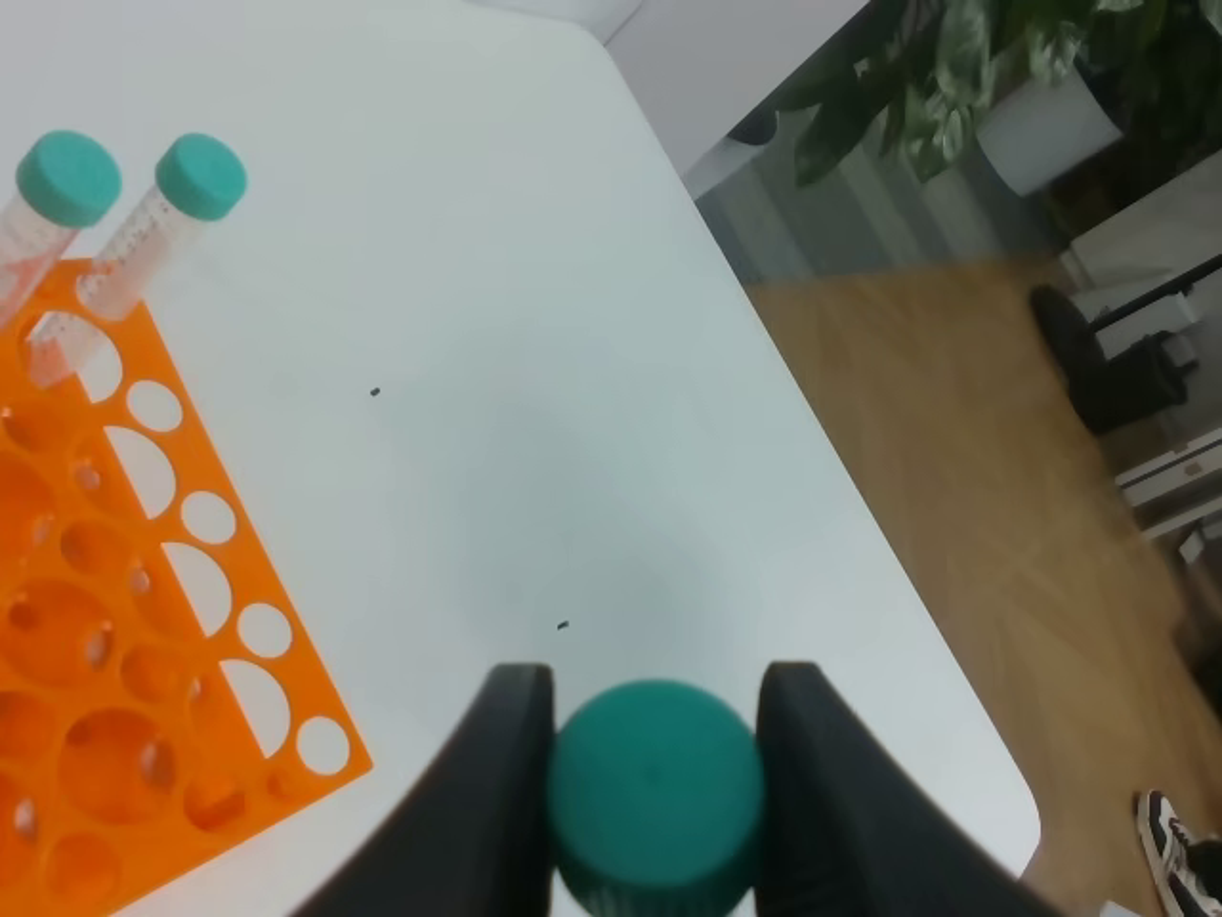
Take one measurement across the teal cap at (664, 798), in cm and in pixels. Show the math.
True size ≈ 2.0 cm
Opposite edges: (548, 798), (764, 798)
Size in the image = 764 − 548 = 216 px
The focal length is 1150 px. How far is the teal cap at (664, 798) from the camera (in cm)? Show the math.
Depth = focal length × true size ÷ size in the image = 1150 × 2.0 ÷ 216 = 10.6 cm
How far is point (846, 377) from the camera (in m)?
2.498
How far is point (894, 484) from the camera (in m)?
2.416
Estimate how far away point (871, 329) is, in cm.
271.7
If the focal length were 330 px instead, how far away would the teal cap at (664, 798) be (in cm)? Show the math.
Depth = focal length × true size ÷ size in the image = 330 × 2.0 ÷ 216 = 3.1 cm
